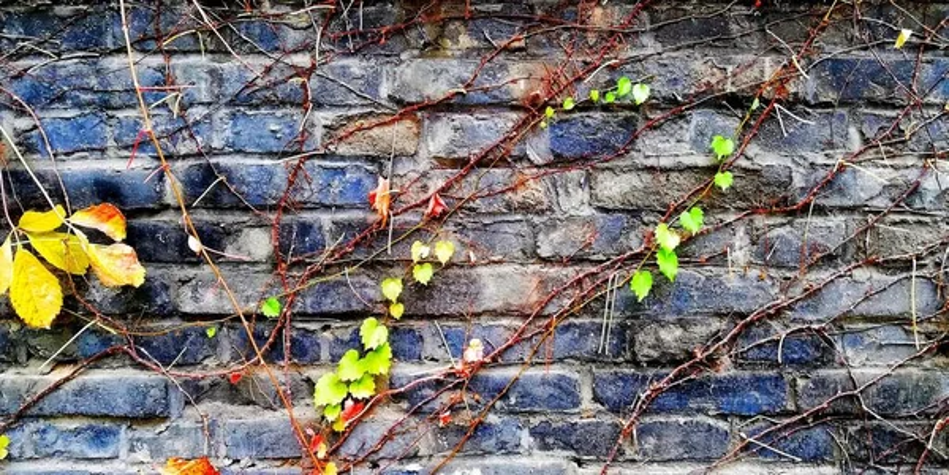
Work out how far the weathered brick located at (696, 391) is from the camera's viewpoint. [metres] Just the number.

1.129

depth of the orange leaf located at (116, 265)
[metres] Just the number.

1.075

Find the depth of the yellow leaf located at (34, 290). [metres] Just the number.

1.063

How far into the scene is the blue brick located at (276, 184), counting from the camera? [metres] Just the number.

1.109

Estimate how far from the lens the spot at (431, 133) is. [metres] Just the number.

1.115

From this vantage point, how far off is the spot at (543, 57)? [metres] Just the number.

1.118

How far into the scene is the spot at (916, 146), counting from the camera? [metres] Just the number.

1.123

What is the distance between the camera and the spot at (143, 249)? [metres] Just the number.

1.103

